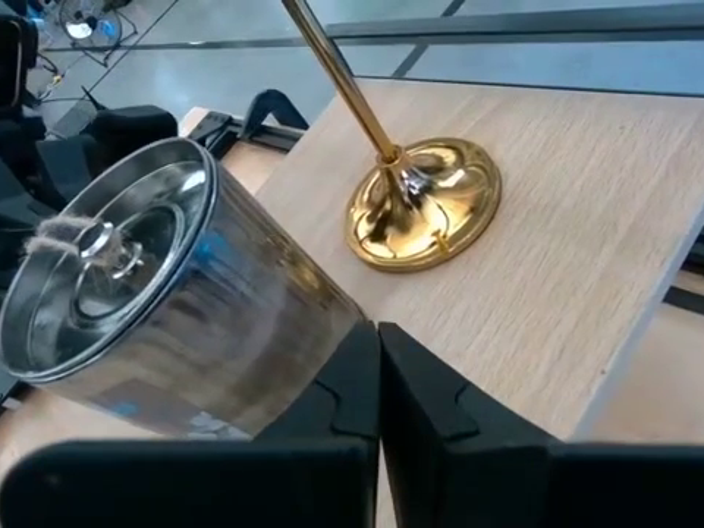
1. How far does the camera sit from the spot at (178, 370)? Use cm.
10.6
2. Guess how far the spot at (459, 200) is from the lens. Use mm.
178
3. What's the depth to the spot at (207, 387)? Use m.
0.111
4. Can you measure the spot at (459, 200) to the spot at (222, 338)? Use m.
0.107
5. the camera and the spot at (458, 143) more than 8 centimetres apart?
Yes.
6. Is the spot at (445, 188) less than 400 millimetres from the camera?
Yes.
